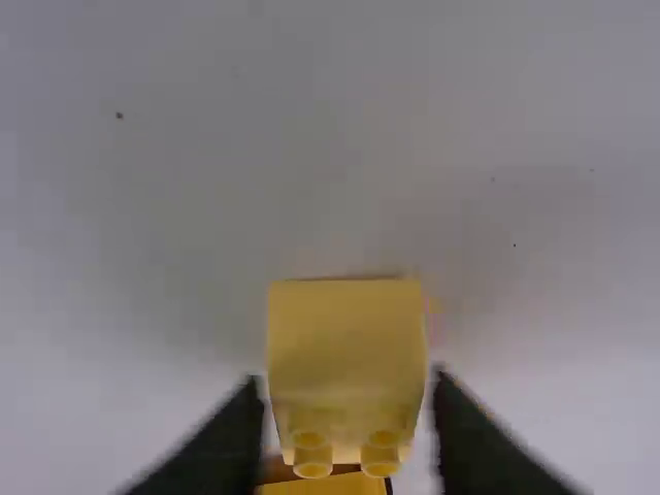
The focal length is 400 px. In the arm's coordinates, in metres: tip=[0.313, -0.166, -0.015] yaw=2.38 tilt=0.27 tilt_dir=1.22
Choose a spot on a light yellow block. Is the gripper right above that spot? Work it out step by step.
Light yellow block: pixel (347, 344)
Where the gripper would land: (340, 397)
Error right in the image ≈ 0.000 m
Error up in the image ≈ 0.020 m
Image right, in the arm's axes = (cos(yaw), sin(yaw)) = (cos(2.38), sin(2.38)) = (-0.724, 0.690)
Image up, in the arm's axes = (-sin(yaw), cos(yaw)) = (-0.690, -0.724)
Move = error right · image right + error up · image up = 0.000 · (-0.724, 0.690) + 0.020 · (-0.690, -0.724) = (-0.014, -0.014) m
Goal = tip + move = (0.313, -0.166) + (-0.014, -0.014) = (0.299, -0.180) m
Length of the move = √((-0.014)² + (-0.014)²) = 0.01980 m
Lined up (within 0.02 m)? 0.01980 < 0.02, so yes
